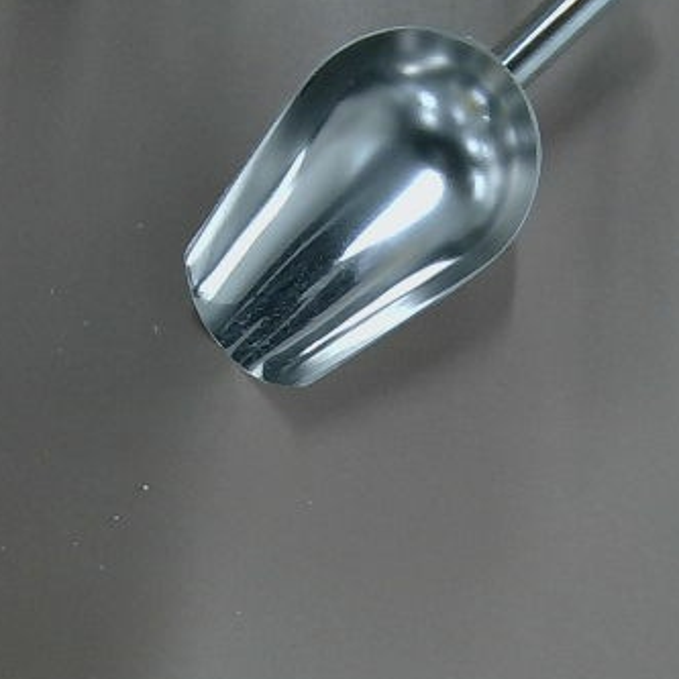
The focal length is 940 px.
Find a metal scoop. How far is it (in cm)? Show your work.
Position in the image: (357, 215)
Edge pixels: (319, 69), (523, 222)
Size in the image = sqrt((523 - 319)^2 + (222 - 69)^2) = 255 px
Actual size: about 9.3 cm
Distance = focal length * actual size / size in the image = 940 * 9.3 / 255 = 34.3 cm
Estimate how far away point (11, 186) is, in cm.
37.7
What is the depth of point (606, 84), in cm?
39.1
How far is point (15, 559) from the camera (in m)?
0.368
